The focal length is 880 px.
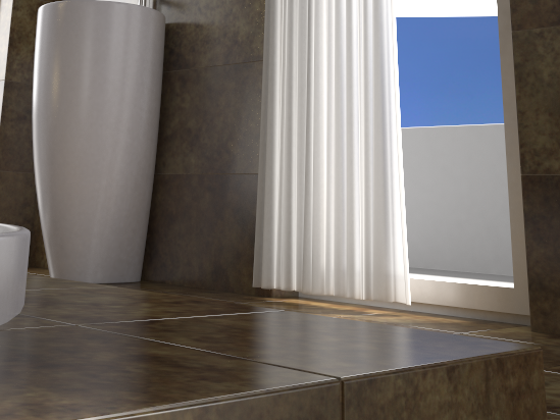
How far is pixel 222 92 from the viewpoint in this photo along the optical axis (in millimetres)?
2972

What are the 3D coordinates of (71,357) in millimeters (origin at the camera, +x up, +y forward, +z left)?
(-115, 764, 169)

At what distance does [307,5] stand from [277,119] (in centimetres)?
36

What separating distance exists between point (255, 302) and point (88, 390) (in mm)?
2037

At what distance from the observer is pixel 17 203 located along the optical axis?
3.58m

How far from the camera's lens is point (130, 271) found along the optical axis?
3083 mm

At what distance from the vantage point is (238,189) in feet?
9.57

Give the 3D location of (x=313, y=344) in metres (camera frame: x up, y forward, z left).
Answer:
(-0.12, 0.92, -0.03)

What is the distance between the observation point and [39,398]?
604mm

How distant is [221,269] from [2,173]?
1108 mm

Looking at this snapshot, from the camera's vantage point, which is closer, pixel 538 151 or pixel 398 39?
pixel 538 151

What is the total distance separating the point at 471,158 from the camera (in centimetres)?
527

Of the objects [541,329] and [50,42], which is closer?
[541,329]

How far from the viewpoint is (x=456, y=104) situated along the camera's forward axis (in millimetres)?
16735

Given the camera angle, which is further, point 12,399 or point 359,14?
point 359,14

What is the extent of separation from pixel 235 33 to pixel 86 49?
502mm

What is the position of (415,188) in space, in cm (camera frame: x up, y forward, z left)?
(14, 551, -80)

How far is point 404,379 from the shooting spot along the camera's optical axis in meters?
0.80

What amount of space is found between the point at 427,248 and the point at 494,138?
29.7 inches

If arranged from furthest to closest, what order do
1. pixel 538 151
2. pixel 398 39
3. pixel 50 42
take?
pixel 398 39 → pixel 50 42 → pixel 538 151

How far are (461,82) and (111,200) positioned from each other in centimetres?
1452

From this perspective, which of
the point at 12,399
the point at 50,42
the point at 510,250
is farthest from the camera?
the point at 510,250

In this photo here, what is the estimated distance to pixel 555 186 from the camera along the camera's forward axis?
7.38 ft
